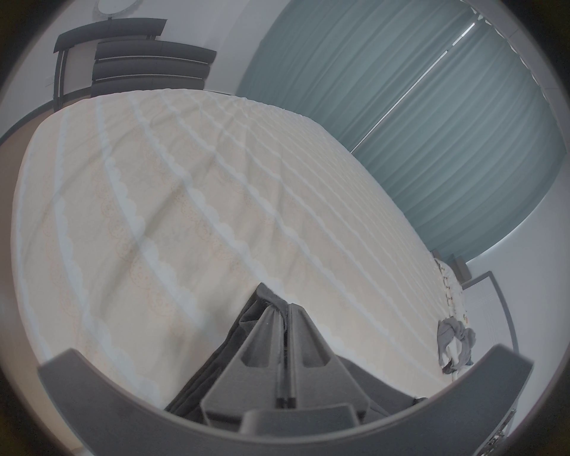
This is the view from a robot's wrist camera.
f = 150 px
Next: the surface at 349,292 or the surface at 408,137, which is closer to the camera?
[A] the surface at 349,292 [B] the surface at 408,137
[A] the surface at 349,292
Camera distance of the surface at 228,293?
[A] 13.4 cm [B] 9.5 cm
[A] 13.4 cm
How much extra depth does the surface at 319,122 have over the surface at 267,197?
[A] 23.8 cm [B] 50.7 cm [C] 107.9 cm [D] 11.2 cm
[C] 107.9 cm
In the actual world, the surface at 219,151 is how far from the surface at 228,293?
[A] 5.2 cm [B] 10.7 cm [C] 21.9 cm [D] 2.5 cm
[C] 21.9 cm
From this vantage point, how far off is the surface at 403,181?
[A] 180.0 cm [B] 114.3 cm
[B] 114.3 cm
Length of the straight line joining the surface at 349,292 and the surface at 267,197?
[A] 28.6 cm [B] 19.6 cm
[B] 19.6 cm
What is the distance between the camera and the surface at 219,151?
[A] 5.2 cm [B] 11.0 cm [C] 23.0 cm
[C] 23.0 cm
